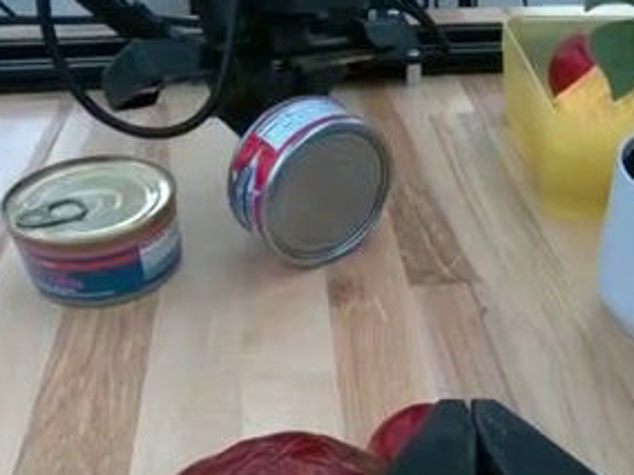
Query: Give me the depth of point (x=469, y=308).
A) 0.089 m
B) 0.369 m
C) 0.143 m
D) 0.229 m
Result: B) 0.369 m
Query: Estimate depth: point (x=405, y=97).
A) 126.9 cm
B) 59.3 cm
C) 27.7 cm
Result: B) 59.3 cm
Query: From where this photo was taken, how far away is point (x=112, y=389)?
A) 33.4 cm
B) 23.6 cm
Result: A) 33.4 cm
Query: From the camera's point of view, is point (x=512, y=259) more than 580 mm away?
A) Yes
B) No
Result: B) No
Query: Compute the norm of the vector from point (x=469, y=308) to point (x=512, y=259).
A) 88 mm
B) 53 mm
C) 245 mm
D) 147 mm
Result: B) 53 mm
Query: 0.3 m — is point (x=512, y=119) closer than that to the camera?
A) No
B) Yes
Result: A) No
